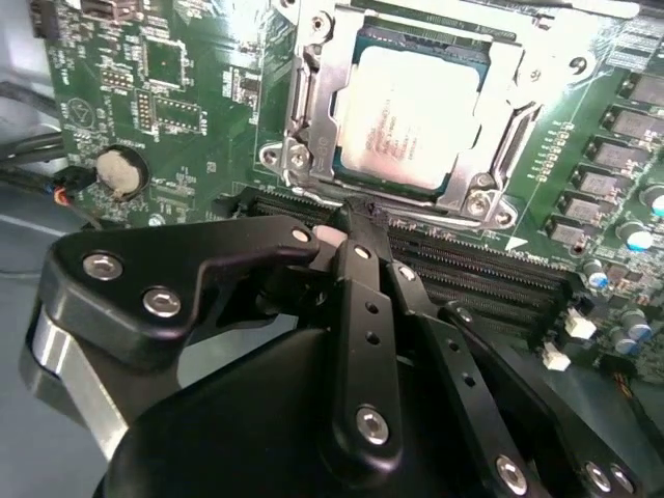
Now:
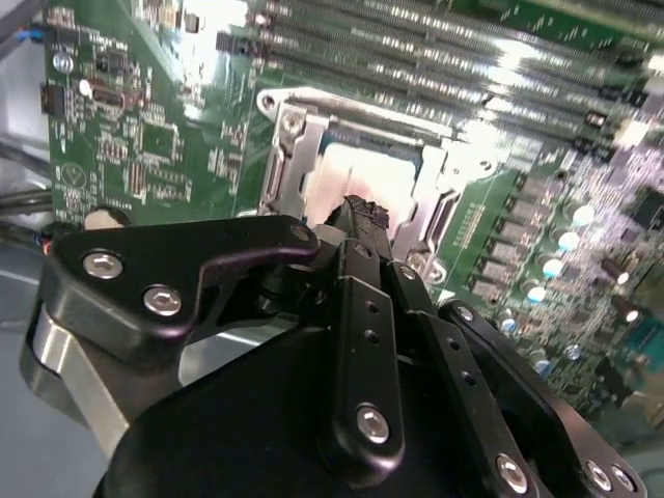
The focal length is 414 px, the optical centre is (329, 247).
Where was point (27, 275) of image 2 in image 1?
[51, 226]
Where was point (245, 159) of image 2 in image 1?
[265, 78]
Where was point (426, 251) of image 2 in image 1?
[492, 187]
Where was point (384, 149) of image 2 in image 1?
[437, 52]
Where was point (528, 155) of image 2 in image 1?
[644, 45]
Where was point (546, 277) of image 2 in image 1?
[654, 218]
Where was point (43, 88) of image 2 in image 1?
[31, 5]
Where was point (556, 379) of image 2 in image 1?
[657, 346]
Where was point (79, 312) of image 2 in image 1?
on the gripper
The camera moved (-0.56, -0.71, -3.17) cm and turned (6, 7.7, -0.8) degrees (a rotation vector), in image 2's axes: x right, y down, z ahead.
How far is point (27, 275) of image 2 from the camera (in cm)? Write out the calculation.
Same point in image 1: (51, 226)
Lens distortion: small
With the camera's turn undone = (51, 226) rotated by (-6, -7.7, 0.8) degrees = (-38, 265)
Disparity in x = -38 - 27 = -65 px
Pixels from centre = -38 - 329 = -367 px
Depth = (focal length · move right - pixels from centre · move ahead) / disparity = (414 · (-0.56) - (-367) · (-3.17)) / (-65) = (-231.84 - 1163.39) / (-65) = -1395.23 / (-65) = 21.5 cm
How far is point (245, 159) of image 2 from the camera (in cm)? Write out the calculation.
Same point in image 1: (265, 78)
Lens distortion: small
With the camera's turn undone = (265, 78) rotated by (-6, -7.7, 0.8) degrees = (212, 121)
Disparity in y = 121 - 159 = -38 px
Pixels from centre = 121 - 247 = -126 px
Depth = (focal length · move down - pixels from centre · move ahead) / disparity = (414 · (-0.71) - (-126) · (-3.17)) / (-38) = (-293.94 - 399.42) / (-38) = -693.36 / (-38) = 18.2 cm
